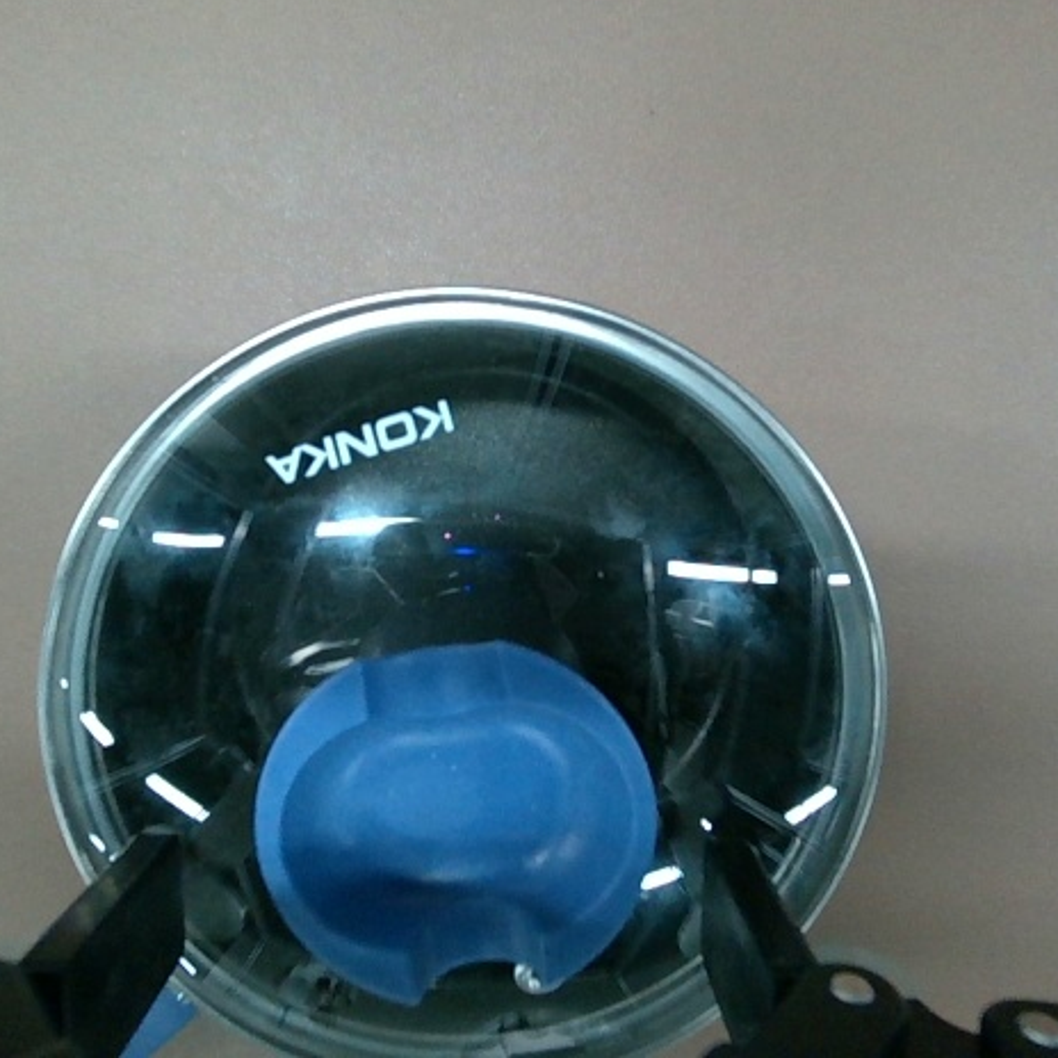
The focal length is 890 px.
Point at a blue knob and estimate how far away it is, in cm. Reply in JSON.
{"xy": [457, 812], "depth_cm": 13.3}
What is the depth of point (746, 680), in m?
0.18
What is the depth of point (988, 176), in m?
0.24
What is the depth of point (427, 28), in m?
0.24
